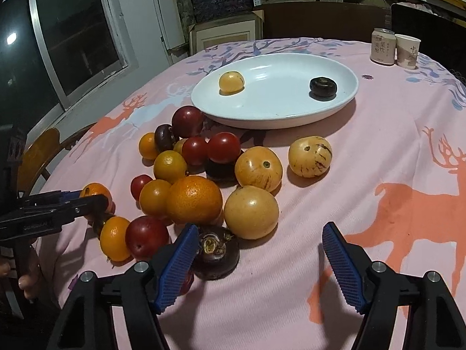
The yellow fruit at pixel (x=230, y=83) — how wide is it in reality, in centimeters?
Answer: 4.3
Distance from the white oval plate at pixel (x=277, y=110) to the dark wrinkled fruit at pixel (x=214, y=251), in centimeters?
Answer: 20.6
